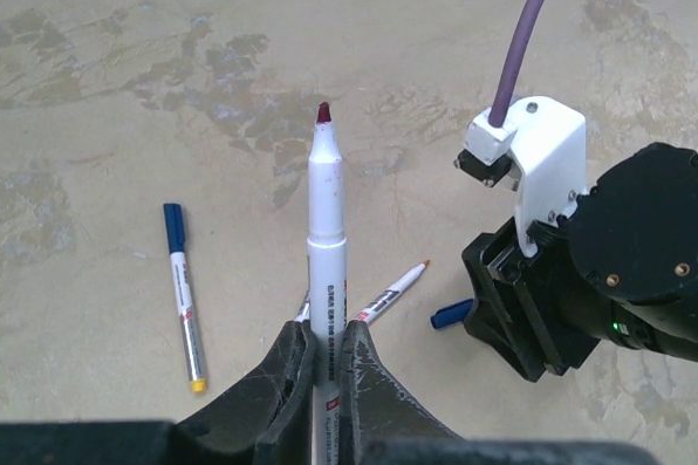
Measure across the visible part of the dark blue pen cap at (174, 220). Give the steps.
Actual span: about 3.7 cm
Opposite edges: (172, 203), (178, 251)
Apparent span = sqrt((178 - 172)^2 + (251 - 203)^2) = 48 px
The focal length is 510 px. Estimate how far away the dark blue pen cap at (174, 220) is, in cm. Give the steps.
Depth = focal length * actual span / apparent span = 510 * 3.7 / 48 = 39.3 cm
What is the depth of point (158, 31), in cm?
44.1
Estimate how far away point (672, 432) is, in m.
0.381
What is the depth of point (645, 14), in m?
0.543
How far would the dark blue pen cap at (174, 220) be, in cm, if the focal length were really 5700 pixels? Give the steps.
Depth = focal length * actual span / apparent span = 5700 * 3.7 / 48 = 439.4 cm
